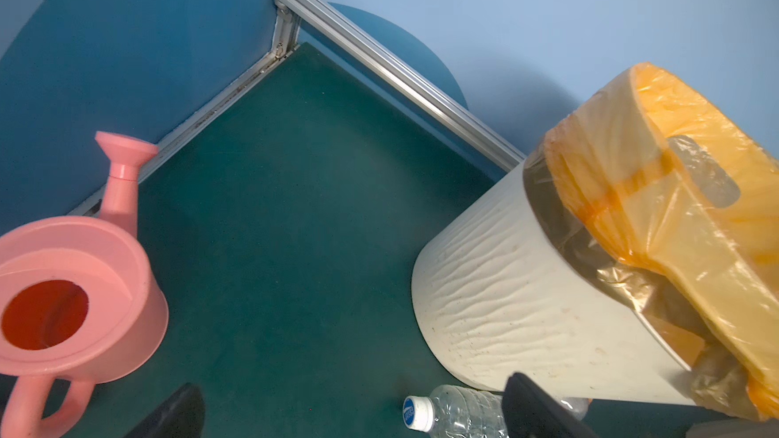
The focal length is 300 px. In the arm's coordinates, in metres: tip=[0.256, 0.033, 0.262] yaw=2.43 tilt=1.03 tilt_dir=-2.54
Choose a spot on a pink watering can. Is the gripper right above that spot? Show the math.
Pink watering can: pixel (51, 273)
Where the gripper would land: (245, 401)
Offset right in the image ≈ -0.140 m
Offset up in the image ≈ 0.064 m
Image right, in the arm's axes = (cos(yaw), sin(yaw)) = (cos(2.43), sin(2.43)) = (-0.757, 0.653)
Image up, in the arm's axes = (-sin(yaw), cos(yaw)) = (-0.653, -0.757)
Move = offset right × image right + offset up × image up = -0.140 × (-0.757, 0.653) + 0.064 × (-0.653, -0.757) = (0.064, -0.140) m
Goal = tip + move = (0.256, 0.033) + (0.064, -0.140) = (0.320, -0.107) m
Length of the move = √(0.064² + (-0.140)²) = 0.154 m
Lined up (within 0.02 m)? 0.154 ≥ 0.02, so no
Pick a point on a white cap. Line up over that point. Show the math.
White cap: pixel (417, 409)
Where the gripper would land: (245, 401)
Offset right in the image ≈ 0.171 m
Offset up in the image ≈ -0.008 m
Image right, in the arm's axes = (cos(yaw), sin(yaw)) = (cos(2.43), sin(2.43)) = (-0.757, 0.653)
Image up, in the arm's axes = (-sin(yaw), cos(yaw)) = (-0.653, -0.757)
Move = offset right × image right + offset up × image up = 0.171 × (-0.757, 0.653) + (-0.008) × (-0.653, -0.757) = (-0.124, 0.118) m
Goal = tip + move = (0.256, 0.033) + (-0.124, 0.118) = (0.132, 0.151) m
Length of the move = √((-0.124)² + 0.118²) = 0.171 m
Lined up before the move (within 0.02 m)? 0.171 ≥ 0.02, so no
